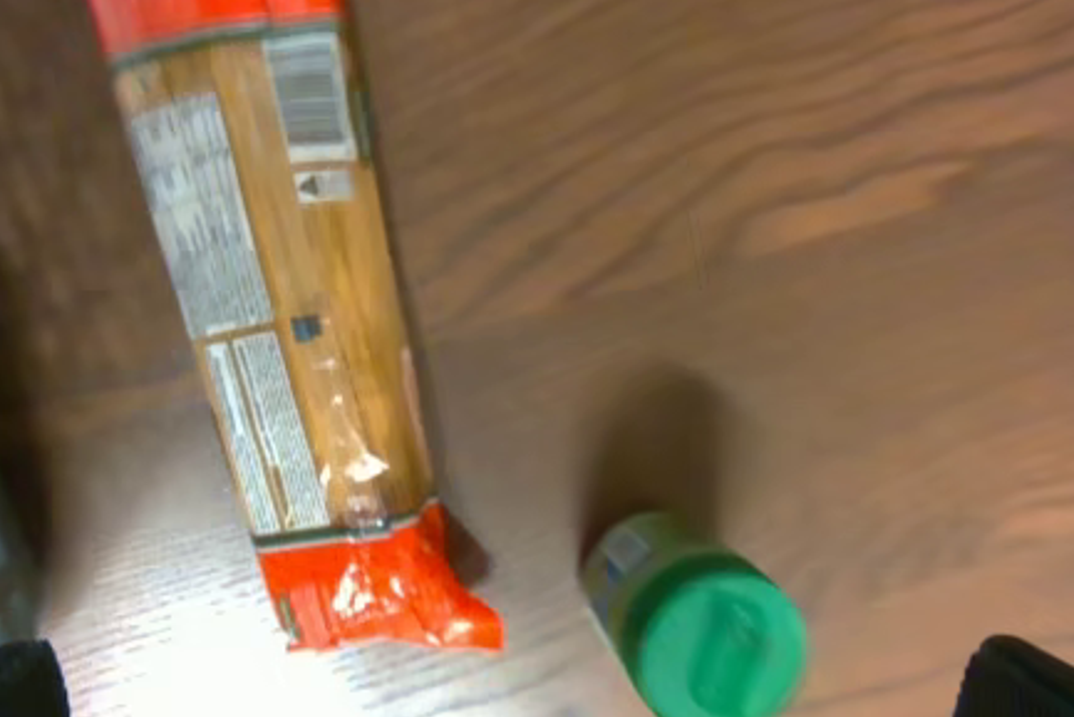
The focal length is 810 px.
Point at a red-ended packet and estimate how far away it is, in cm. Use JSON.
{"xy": [239, 75], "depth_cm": 27.7}
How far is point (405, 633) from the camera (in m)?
0.32
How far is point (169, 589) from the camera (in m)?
0.34
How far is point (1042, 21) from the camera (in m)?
0.37
